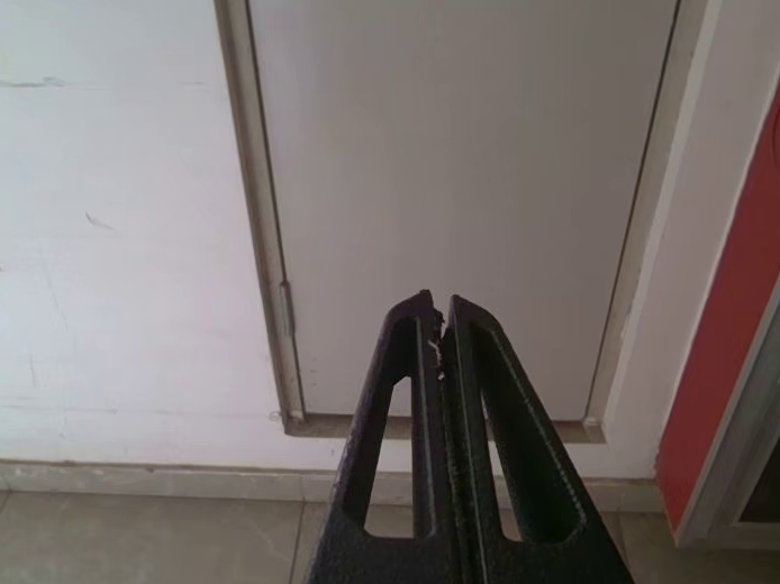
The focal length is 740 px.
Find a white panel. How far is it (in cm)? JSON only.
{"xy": [456, 163], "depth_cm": 99.1}
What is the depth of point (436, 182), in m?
1.01
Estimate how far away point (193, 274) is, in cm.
111.1
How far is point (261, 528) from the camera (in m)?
1.40
